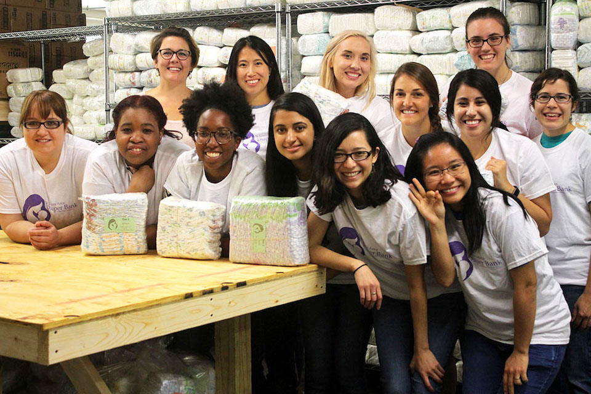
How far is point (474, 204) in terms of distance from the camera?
235 cm

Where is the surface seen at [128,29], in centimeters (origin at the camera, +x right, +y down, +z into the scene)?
(-126, -126, 530)

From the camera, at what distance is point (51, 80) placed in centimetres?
604

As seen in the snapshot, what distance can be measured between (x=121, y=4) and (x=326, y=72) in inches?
93.6

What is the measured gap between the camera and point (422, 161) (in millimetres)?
2420

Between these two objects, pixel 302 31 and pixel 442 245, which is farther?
pixel 302 31

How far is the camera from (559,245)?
2682 mm

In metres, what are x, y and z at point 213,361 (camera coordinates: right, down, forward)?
(-0.33, 0.65, 2.78)

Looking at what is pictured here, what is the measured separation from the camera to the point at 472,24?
3072mm

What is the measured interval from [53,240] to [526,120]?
2031 mm

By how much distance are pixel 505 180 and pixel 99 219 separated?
1509mm

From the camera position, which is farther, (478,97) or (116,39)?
(116,39)

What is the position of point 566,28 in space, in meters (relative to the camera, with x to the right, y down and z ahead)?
(1.34, -0.83, 3.46)

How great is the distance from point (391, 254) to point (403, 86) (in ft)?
2.44

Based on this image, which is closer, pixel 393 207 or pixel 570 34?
pixel 393 207

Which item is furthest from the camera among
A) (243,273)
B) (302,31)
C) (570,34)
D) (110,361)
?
(302,31)

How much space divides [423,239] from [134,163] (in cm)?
124

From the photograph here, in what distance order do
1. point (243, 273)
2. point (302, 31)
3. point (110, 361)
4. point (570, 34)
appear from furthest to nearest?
point (302, 31) → point (570, 34) → point (110, 361) → point (243, 273)

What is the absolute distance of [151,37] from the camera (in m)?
4.91

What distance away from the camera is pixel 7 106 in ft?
19.6

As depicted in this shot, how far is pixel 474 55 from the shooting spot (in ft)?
10.1

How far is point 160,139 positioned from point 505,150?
4.59 ft

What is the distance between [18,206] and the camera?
10.1ft
